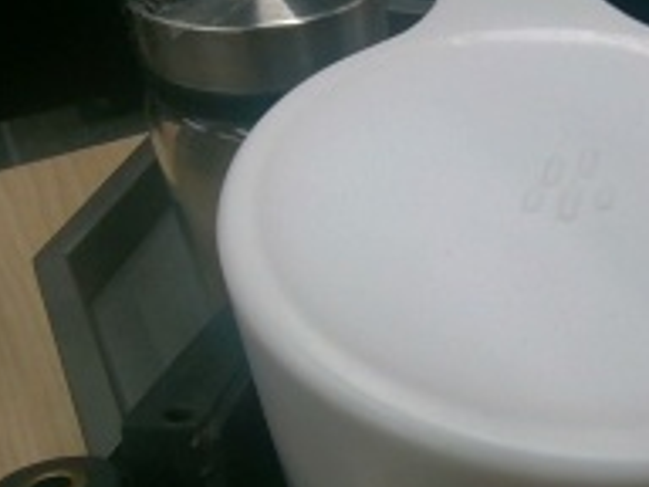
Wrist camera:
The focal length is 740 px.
The distance between the lens and point [69, 21] is 1.438 m.
A string stretched from point [106, 130] to point [1, 333] would measure 1.300 m.
Point [42, 15] appears at a camera distance of 1.420 m.
Comparing point [542, 130] with point [65, 201], the object at greater depth is point [65, 201].
In camera coordinates, point [1, 333] has a depth of 0.407 m.
From the viewpoint of this photo, point [647, 170] is 0.063 m away.
From where the picture was taken, point [106, 130] is about 1.646 m away.
Point [647, 170] and point [42, 15] sit about 1.502 m from each other.
